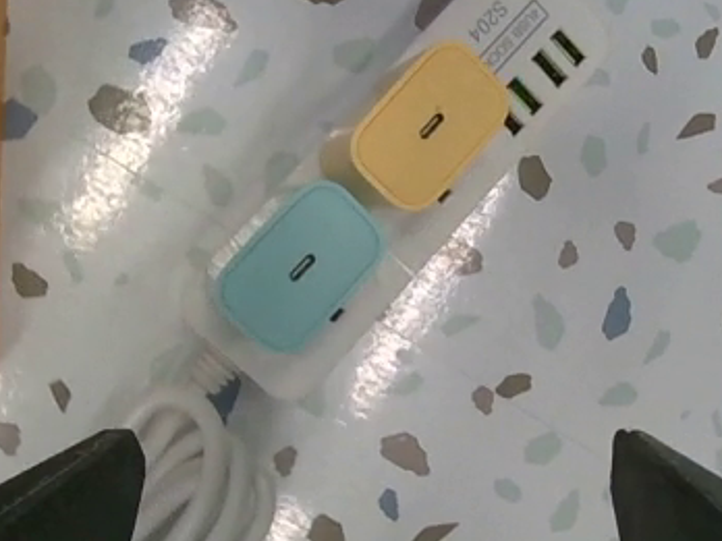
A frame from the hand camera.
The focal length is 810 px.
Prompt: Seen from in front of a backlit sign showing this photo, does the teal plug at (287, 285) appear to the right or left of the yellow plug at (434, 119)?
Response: left

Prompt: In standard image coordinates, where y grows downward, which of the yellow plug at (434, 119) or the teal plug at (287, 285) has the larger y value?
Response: the teal plug

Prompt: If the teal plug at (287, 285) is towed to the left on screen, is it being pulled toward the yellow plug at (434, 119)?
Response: no

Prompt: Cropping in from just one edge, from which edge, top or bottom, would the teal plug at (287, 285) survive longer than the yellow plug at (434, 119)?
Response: top

